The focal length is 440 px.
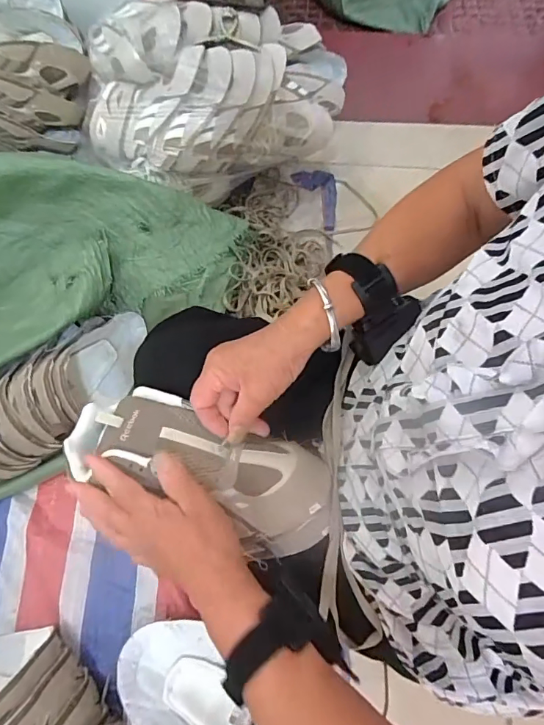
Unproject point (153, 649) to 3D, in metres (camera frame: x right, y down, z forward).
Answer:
(-0.179, 0.431, 0.662)

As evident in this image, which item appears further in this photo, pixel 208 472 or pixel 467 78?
pixel 467 78

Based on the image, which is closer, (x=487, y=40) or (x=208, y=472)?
(x=208, y=472)

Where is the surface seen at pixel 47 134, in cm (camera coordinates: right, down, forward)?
(-43.6, -44.2, 83.9)

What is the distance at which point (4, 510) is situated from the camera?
2.520ft

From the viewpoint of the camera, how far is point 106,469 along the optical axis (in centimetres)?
36.8

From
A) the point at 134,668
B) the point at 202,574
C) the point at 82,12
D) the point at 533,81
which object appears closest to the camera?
the point at 202,574

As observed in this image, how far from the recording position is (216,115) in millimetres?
776

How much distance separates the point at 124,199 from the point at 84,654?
2.548ft

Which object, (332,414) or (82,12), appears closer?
(332,414)

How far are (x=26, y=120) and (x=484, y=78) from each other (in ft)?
3.690

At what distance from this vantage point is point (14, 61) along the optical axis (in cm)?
75.2

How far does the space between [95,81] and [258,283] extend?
465mm

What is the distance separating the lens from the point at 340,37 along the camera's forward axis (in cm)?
126.4

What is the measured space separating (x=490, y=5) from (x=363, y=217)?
38.33 inches

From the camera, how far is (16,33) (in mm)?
843

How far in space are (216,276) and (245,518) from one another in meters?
0.541

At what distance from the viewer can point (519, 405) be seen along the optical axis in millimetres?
227

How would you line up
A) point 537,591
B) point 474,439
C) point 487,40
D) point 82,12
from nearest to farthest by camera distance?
point 537,591
point 474,439
point 82,12
point 487,40

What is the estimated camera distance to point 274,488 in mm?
379

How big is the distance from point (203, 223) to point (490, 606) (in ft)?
2.544

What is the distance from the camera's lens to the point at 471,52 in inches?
49.70

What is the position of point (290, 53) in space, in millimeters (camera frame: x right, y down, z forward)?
(35, -614, 880)
